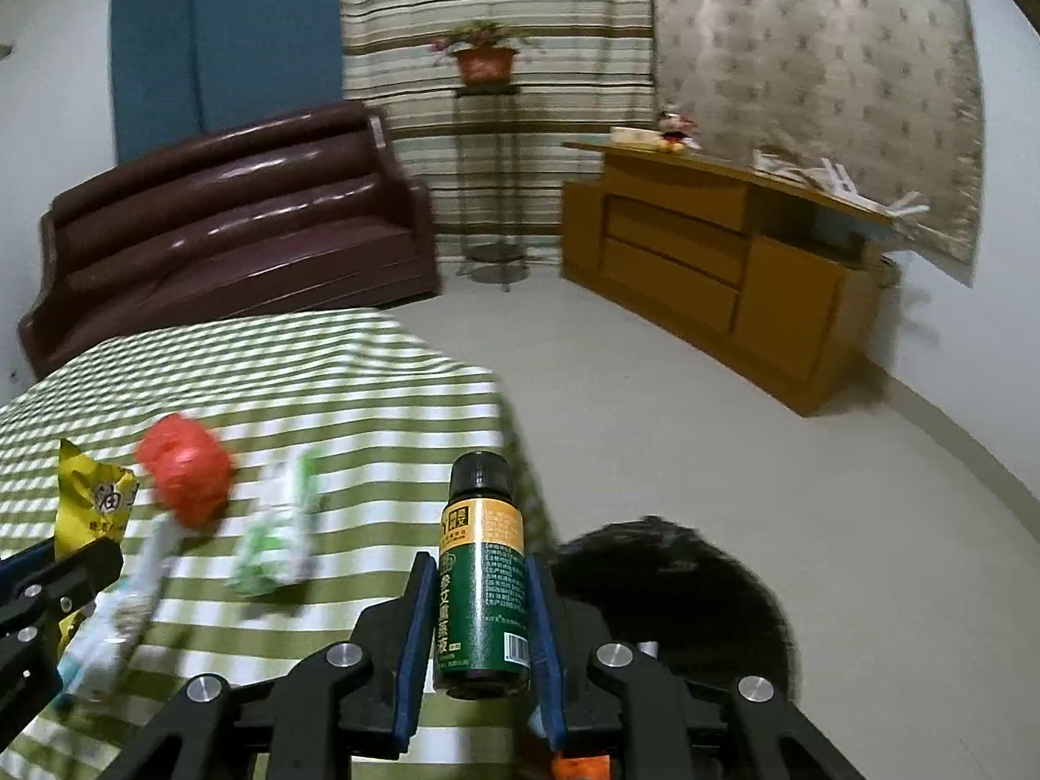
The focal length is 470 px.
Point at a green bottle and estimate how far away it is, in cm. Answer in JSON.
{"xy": [482, 585], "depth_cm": 10.5}
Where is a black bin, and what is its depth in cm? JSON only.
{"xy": [694, 608], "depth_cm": 33.2}
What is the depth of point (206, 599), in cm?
19.3
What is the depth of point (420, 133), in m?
1.935
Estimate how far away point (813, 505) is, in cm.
95.6
